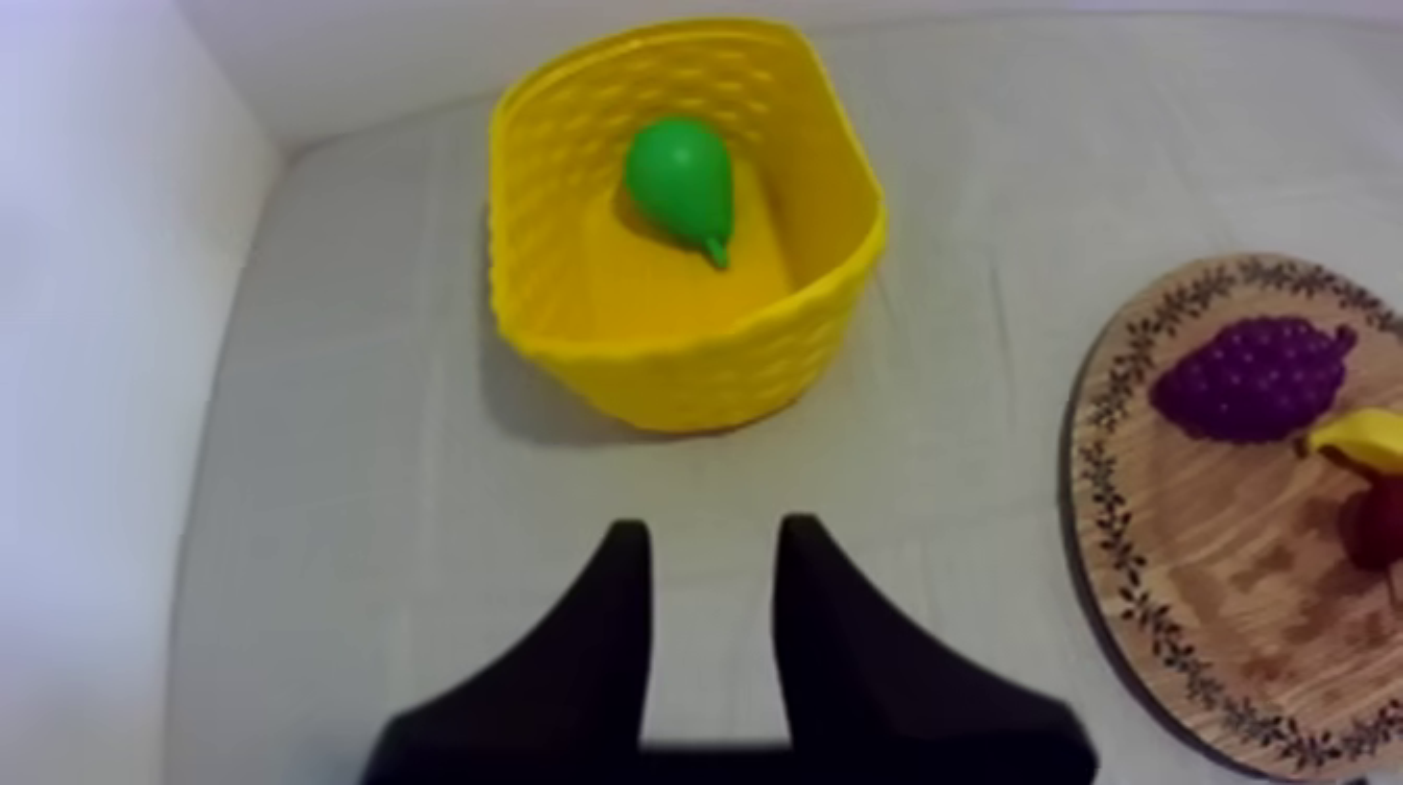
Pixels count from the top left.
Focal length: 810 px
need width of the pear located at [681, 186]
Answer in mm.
67 mm
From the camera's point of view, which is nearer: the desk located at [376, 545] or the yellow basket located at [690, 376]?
the yellow basket
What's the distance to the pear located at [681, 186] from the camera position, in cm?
46.9 cm
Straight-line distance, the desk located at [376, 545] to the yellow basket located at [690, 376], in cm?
22.8 cm
